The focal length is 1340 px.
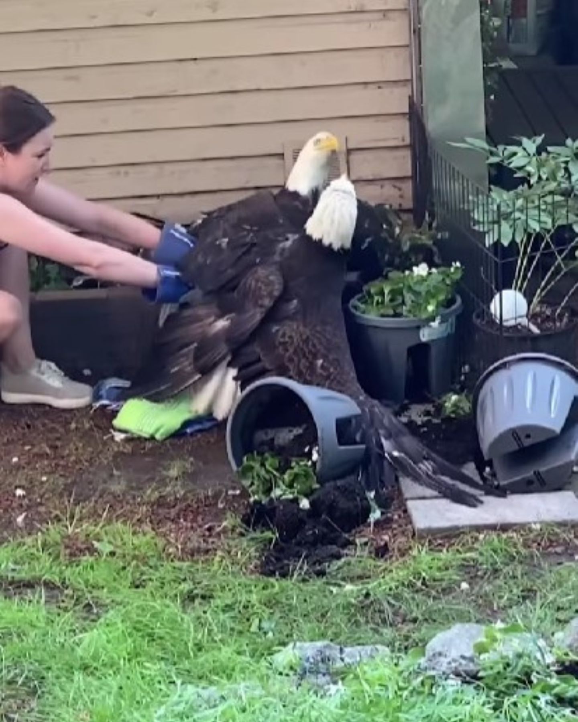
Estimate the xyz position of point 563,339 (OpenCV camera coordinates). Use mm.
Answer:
(969, -76, 4723)

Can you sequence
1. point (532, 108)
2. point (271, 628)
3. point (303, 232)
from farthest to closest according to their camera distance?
point (532, 108) → point (303, 232) → point (271, 628)

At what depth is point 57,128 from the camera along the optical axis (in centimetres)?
591

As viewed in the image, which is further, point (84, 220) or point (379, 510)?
point (84, 220)

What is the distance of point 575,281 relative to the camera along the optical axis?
5.70 m

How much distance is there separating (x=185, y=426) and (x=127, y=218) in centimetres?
89

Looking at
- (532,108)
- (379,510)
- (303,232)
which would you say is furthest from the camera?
(532,108)

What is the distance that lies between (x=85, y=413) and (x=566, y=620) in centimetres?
237

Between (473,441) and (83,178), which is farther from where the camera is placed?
(83,178)

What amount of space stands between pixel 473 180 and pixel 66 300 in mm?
1775

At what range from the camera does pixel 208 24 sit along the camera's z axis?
5797mm

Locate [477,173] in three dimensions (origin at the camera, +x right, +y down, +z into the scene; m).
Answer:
(0.80, -0.79, 5.66)

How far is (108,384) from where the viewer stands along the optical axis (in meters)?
5.29

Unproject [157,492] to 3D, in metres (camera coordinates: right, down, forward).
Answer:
(-0.43, 0.43, 4.38)

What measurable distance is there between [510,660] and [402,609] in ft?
2.39

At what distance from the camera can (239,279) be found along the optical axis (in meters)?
4.87

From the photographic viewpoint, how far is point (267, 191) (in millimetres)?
5559

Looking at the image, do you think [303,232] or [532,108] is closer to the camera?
[303,232]

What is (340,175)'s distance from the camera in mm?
5590

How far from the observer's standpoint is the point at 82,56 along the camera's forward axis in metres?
5.82

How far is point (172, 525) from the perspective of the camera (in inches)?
163

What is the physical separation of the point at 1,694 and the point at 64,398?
7.38 ft

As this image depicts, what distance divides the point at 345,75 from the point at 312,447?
217cm
